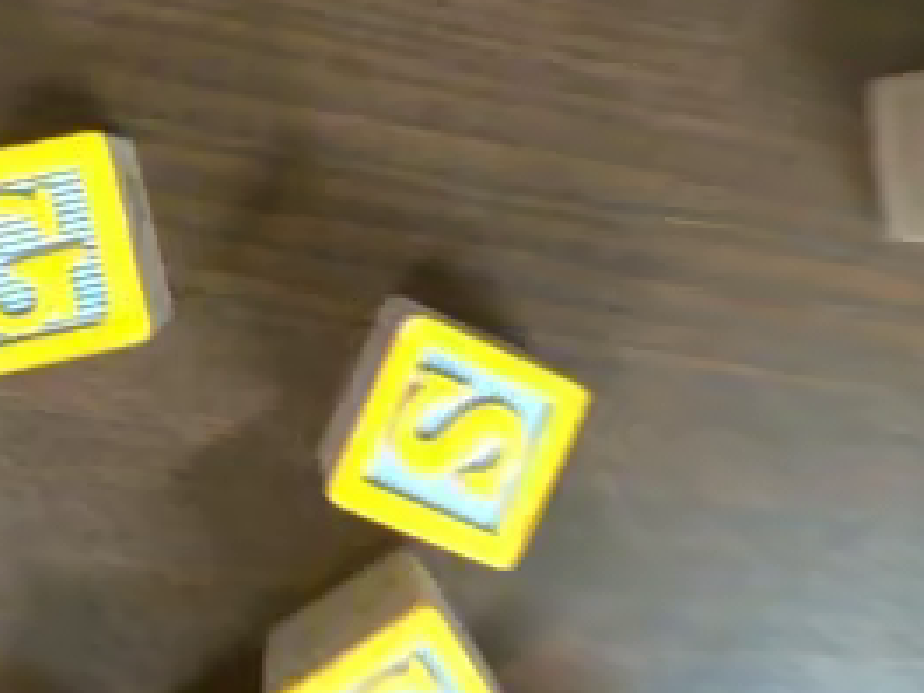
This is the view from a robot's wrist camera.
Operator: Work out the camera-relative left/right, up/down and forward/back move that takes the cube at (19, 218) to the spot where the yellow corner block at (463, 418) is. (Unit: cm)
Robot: 6.1 centimeters right / 2.9 centimeters down / 1.3 centimeters forward
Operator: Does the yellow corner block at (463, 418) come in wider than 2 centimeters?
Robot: yes
